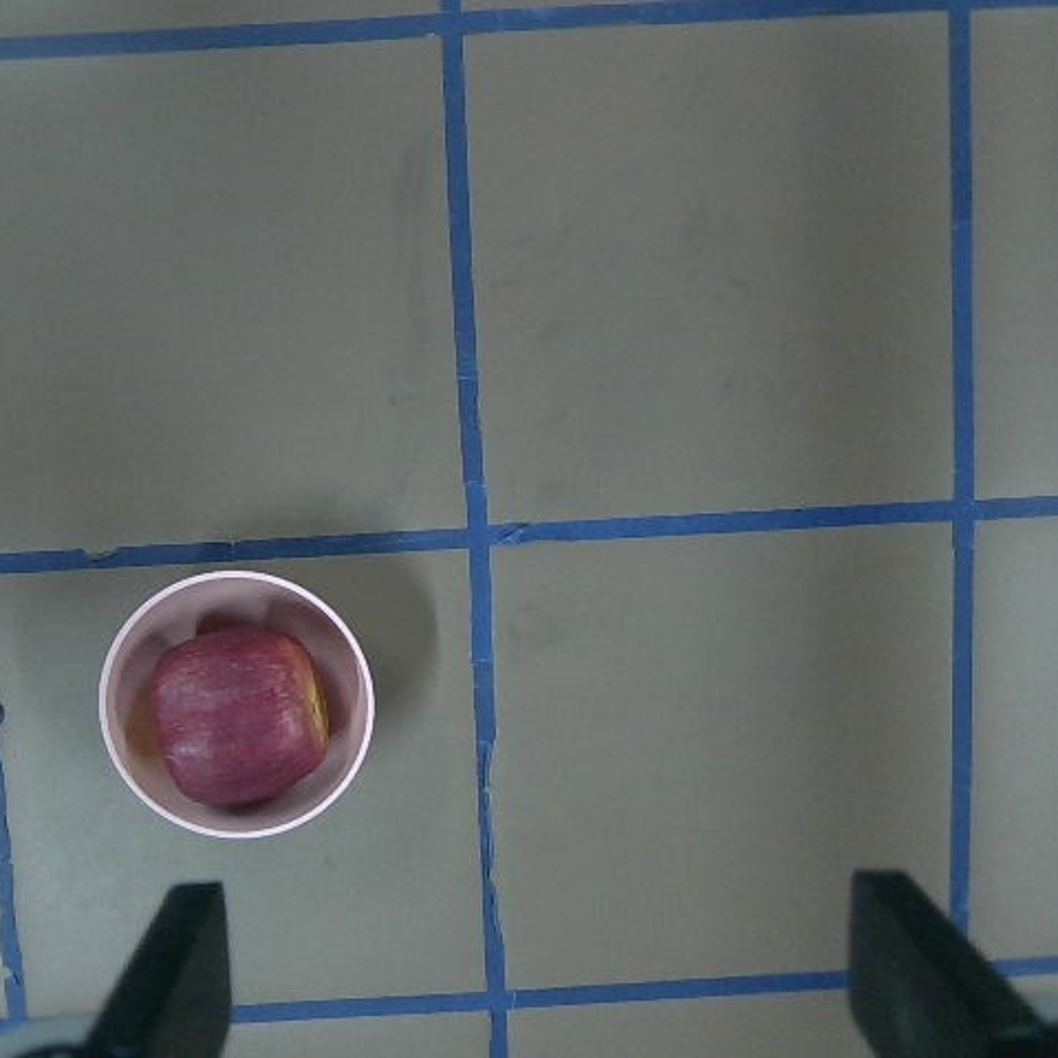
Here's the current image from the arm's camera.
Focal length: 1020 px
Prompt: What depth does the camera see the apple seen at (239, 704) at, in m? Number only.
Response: 0.441

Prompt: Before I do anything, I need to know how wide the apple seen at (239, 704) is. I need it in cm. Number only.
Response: 7.0

